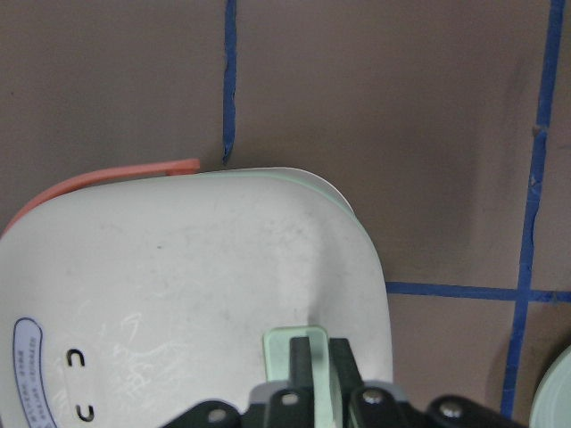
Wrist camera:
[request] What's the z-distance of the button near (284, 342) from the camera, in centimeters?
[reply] Roughly 16.4 centimeters from the viewpoint.
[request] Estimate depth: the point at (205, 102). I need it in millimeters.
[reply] Approximately 339 millimeters.
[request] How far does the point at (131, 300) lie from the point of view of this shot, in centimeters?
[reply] Its depth is about 16.9 centimeters.
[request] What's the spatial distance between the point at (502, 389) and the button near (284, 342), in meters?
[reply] Approximately 0.280 meters.
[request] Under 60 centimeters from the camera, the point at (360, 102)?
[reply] Yes
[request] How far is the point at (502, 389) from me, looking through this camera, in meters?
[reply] It's roughly 0.351 meters from the lens.
